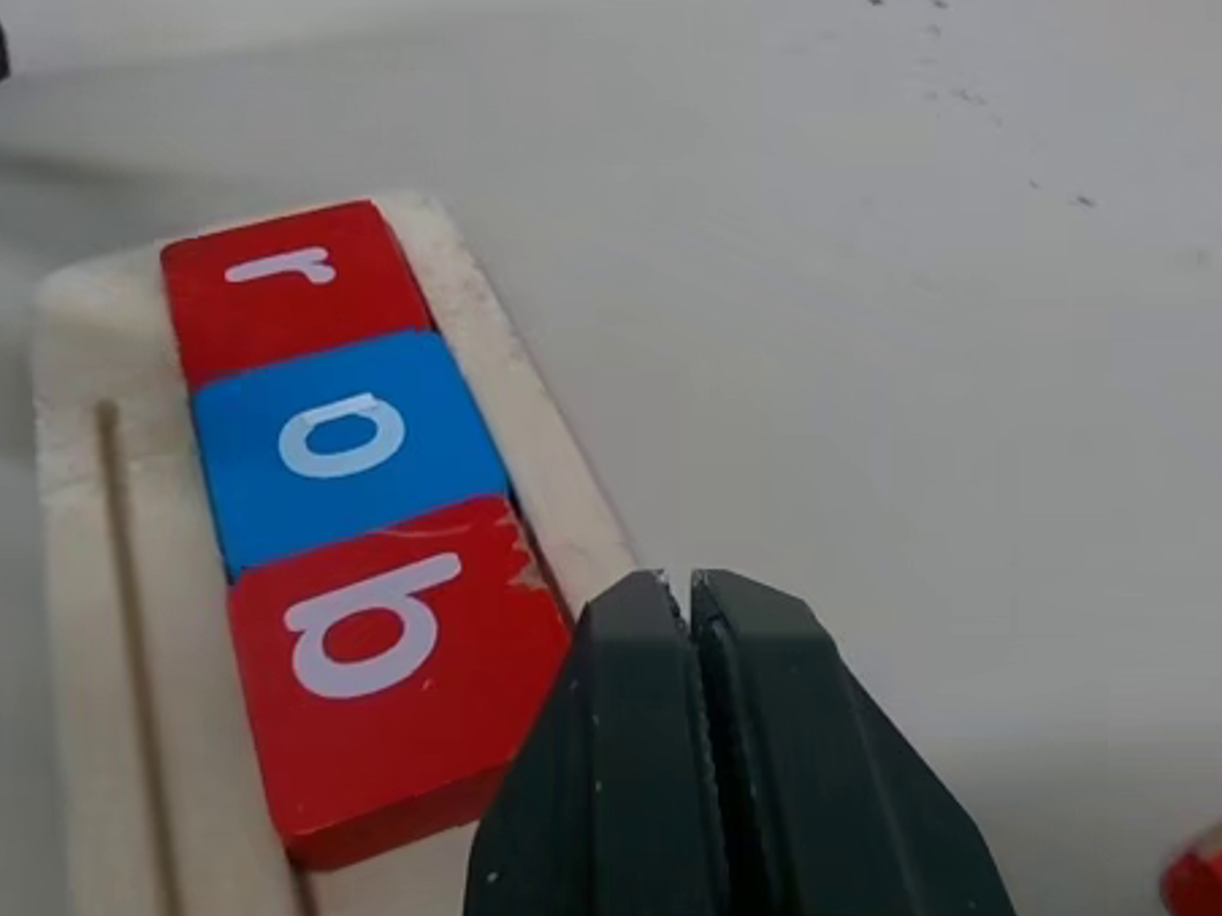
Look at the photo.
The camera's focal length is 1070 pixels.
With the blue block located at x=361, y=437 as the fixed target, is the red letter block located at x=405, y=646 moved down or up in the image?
up

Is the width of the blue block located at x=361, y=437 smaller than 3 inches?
yes

